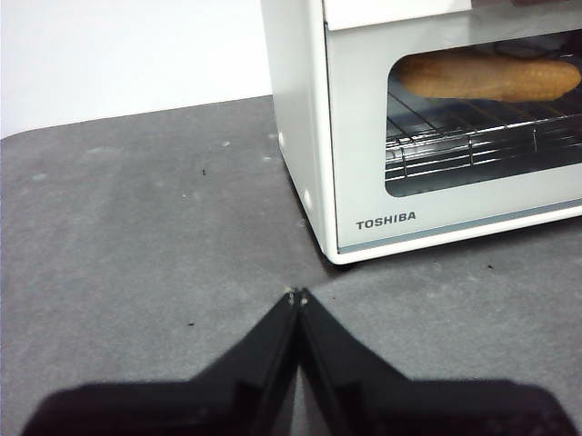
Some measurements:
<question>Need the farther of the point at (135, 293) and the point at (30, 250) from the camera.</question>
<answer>point at (30, 250)</answer>
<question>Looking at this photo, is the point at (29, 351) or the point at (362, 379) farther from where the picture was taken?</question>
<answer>point at (29, 351)</answer>
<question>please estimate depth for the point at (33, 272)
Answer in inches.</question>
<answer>13.8</answer>
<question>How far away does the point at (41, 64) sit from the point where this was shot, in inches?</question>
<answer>25.1</answer>
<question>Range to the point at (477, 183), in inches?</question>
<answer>10.7</answer>
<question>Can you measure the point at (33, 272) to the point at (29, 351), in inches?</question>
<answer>3.7</answer>
